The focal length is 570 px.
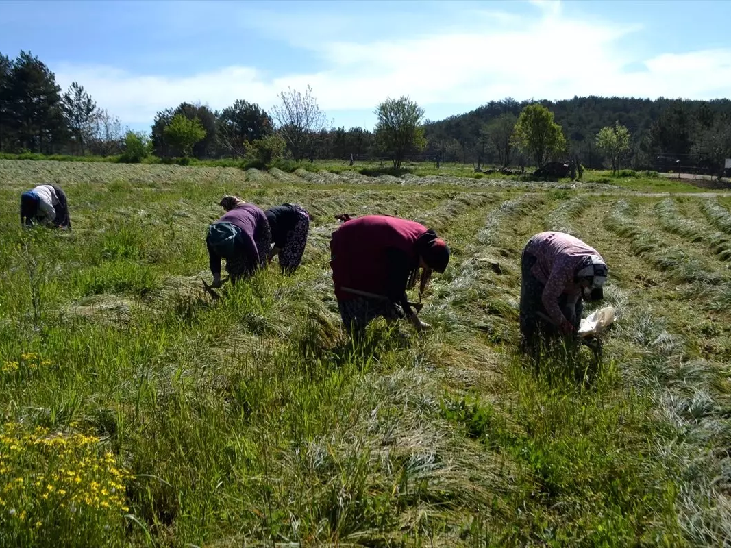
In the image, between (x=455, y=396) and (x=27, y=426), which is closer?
(x=27, y=426)

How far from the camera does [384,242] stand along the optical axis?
4515mm

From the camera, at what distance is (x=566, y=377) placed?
13.5 feet

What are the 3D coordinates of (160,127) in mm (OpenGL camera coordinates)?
(-25457, 18269, -71263)

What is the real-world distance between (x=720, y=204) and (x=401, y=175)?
24.8 meters

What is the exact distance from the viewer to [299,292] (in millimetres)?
6246

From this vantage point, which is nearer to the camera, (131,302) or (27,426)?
(27,426)

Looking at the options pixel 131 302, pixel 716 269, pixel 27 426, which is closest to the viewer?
pixel 27 426

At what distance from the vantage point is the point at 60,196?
1042 cm

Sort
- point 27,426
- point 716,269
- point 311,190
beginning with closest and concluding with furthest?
point 27,426, point 716,269, point 311,190

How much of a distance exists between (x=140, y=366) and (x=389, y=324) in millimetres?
2077

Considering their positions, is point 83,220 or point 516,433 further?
point 83,220

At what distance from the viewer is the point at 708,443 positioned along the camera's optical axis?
344 centimetres

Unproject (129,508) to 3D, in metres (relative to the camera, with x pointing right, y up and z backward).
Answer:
(-1.08, -1.07, -2.62)

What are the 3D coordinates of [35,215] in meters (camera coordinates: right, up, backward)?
(-5.73, 1.02, -9.96)

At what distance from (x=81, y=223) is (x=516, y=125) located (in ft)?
141

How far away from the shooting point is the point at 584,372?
435 centimetres

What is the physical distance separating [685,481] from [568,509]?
2.29 feet

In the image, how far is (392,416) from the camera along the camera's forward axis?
3361mm

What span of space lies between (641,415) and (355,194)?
16980mm

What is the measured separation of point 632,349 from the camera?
16.8 feet

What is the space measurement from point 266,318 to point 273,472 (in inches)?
107

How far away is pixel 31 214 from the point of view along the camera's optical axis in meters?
9.95
